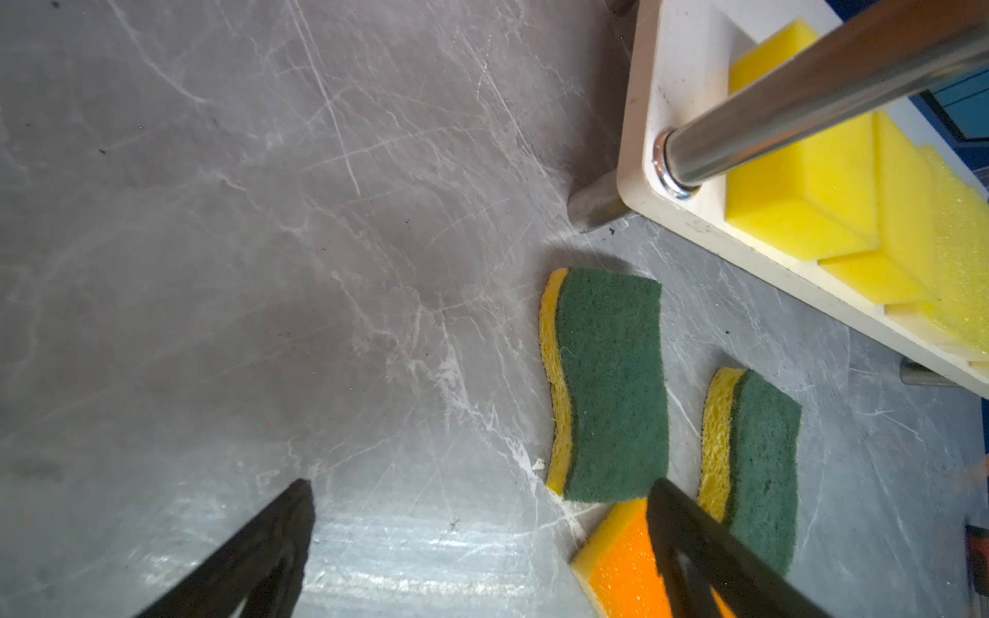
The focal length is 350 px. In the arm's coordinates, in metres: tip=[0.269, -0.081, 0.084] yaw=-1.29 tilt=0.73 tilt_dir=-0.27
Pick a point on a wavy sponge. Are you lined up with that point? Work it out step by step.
Wavy sponge: pixel (599, 314)
Spot straight below the gripper: (411, 441)
Offset right in the image ≈ 0.092 m
Offset up in the image ≈ 0.057 m
Image right, in the arm's axes = (cos(yaw), sin(yaw)) = (cos(-1.29), sin(-1.29)) = (0.277, -0.961)
Image up, in the arm's axes = (-sin(yaw), cos(yaw)) = (0.961, 0.277)
Move = offset right × image right + offset up × image up = 0.092 × (0.277, -0.961) + 0.057 × (0.961, 0.277) = (0.080, -0.073) m
Target = tip + move = (0.269, -0.081) + (0.080, -0.073) = (0.349, -0.154) m
Length of the move = √(0.080² + (-0.073)²) = 0.108 m
Lined up (within 0.02 m)? 0.108 ≥ 0.02, so no
